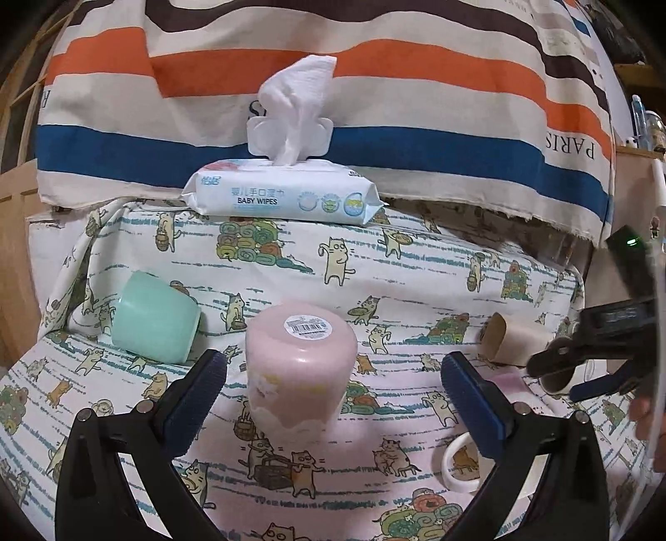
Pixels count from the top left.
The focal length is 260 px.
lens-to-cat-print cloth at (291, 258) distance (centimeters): 27
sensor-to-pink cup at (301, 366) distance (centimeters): 15
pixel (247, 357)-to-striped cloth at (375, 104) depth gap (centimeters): 12
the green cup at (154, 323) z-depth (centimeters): 21
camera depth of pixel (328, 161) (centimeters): 31
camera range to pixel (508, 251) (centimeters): 39
